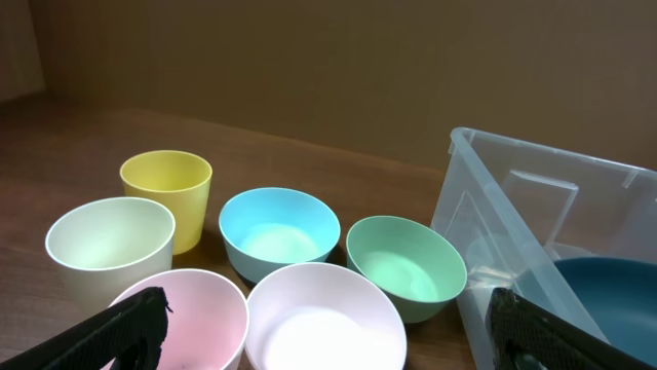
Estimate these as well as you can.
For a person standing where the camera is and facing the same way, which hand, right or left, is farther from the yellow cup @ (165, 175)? right
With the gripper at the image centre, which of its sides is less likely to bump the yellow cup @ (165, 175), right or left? right
